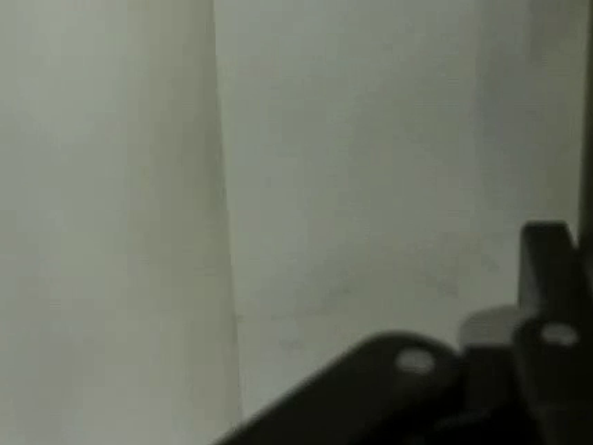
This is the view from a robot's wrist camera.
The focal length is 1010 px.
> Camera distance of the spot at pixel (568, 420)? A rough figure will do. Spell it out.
one hundred millimetres
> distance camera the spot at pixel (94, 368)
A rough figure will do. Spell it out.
two hundred ninety-three millimetres
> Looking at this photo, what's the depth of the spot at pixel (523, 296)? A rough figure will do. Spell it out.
one hundred fifty-seven millimetres
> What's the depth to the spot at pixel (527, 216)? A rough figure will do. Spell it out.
one hundred ninety-six millimetres
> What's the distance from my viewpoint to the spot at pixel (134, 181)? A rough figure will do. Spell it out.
two hundred sixty-six millimetres
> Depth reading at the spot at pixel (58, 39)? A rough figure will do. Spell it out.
two hundred fifty-nine millimetres
